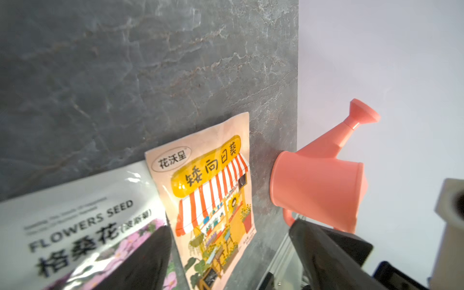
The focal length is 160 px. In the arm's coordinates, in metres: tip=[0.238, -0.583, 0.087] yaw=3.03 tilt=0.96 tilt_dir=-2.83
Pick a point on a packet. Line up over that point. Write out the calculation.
Packet: pixel (199, 166)
Spot straight below the gripper: (178, 205)
Offset right in the picture ≈ 0.020 m
Offset up in the picture ≈ 0.026 m
Picture right, in the arm's axes = (cos(yaw), sin(yaw)) = (cos(3.03), sin(3.03)) = (-0.994, 0.111)
Picture up, in the arm's axes = (-sin(yaw), cos(yaw)) = (-0.111, -0.994)
Move = offset right · picture right + offset up · picture up = 0.020 · (-0.994, 0.111) + 0.026 · (-0.111, -0.994) = (-0.023, -0.024) m
Target = tip + move = (0.238, -0.583) + (-0.023, -0.024) = (0.215, -0.607) m
Length of the move = √((-0.023)² + (-0.024)²) = 0.033 m
Lined up already (within 0.02 m)? 0.033 ≥ 0.02, so no
